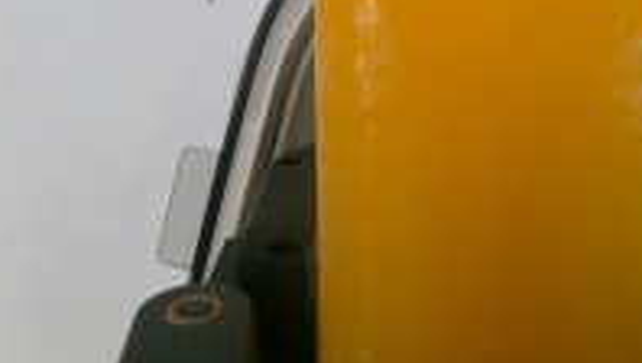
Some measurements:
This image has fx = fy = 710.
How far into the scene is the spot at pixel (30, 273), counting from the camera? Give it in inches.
7.7 inches, roughly.
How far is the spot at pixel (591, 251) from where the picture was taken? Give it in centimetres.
I'd estimate 6.7 centimetres.
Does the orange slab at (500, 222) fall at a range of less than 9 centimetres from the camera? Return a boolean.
True
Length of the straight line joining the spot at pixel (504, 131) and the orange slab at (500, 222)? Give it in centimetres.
My estimate is 0.9 centimetres.
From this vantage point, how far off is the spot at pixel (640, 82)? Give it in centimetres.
Estimated at 6.7 centimetres.
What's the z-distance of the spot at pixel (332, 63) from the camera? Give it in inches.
Looks like 2.8 inches.
